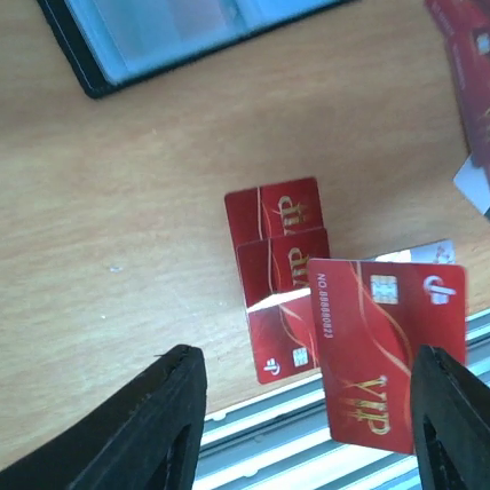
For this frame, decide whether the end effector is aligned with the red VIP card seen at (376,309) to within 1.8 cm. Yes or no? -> no
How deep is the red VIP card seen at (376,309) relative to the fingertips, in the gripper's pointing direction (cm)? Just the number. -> 5.5
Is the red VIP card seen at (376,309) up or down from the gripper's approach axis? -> down
